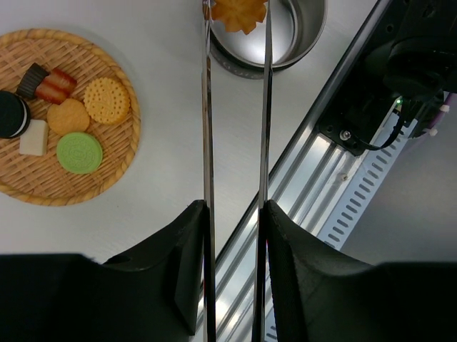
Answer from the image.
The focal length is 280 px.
If the orange cookie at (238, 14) were knocked directly away from the green disc, would it slide toward the right or left edge of the picture? Format: JSON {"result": "right"}
Scanning the image column by column from left to right, which do you reach first, the green disc or the orange cookie? Format: JSON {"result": "the green disc"}
